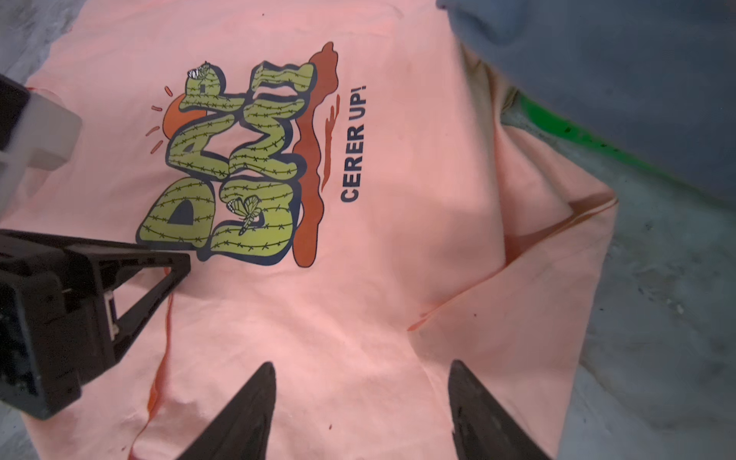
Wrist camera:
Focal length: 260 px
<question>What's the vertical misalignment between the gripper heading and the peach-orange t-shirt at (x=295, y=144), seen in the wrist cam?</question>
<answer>A correction of 4.6 centimeters up.</answer>
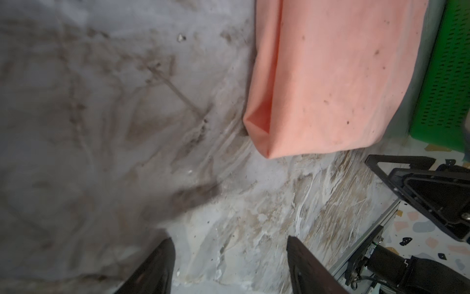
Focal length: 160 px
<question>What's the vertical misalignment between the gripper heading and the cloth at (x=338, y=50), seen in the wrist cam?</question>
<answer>A correction of 9.5 centimeters up.</answer>
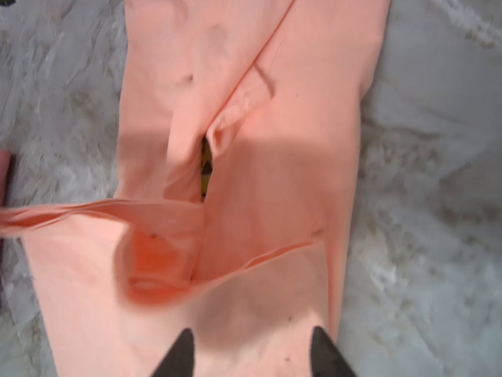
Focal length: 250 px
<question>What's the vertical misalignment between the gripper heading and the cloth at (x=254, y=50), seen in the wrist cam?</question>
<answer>A correction of 9.4 centimeters up.</answer>
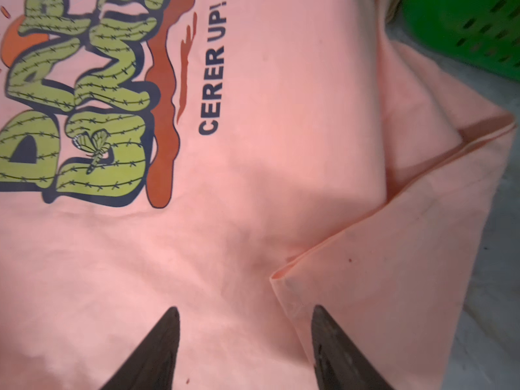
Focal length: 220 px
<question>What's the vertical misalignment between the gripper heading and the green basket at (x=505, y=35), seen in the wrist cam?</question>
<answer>A correction of 10.4 centimeters up.</answer>
